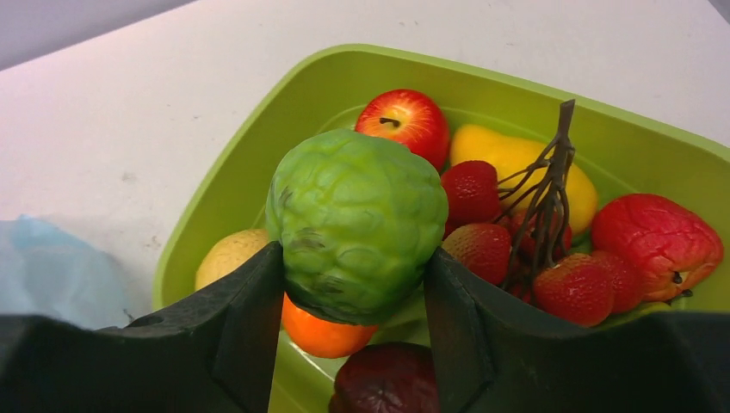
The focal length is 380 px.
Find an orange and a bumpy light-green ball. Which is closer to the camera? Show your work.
Orange: pixel (320, 337), depth ≈ 24.1 cm
Bumpy light-green ball: pixel (355, 206), depth ≈ 11.6 cm
Comparison: 11.6 < 24.1
Answer: bumpy light-green ball
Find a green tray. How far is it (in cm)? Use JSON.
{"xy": [225, 172], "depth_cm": 30.4}
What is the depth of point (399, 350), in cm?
23.9
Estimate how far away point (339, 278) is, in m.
0.118
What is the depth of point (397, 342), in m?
0.253
